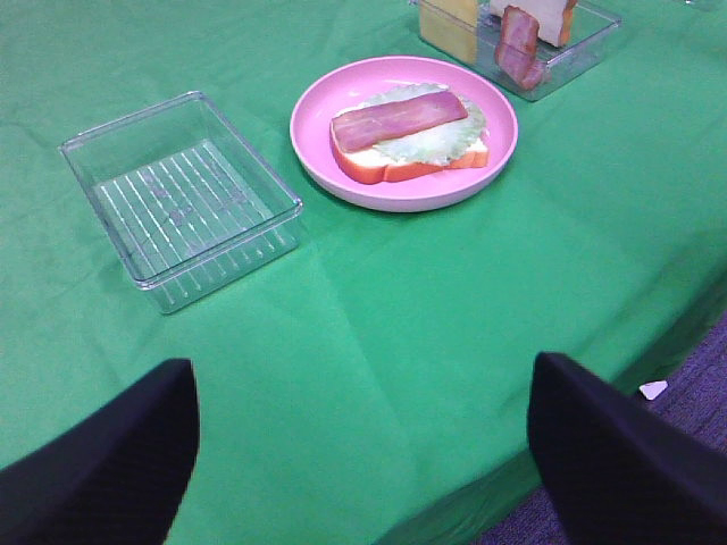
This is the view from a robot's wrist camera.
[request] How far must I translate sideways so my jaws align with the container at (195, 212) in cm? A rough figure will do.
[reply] left 14cm
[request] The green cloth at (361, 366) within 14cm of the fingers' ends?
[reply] no
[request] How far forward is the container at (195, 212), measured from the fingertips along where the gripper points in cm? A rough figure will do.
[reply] 37cm
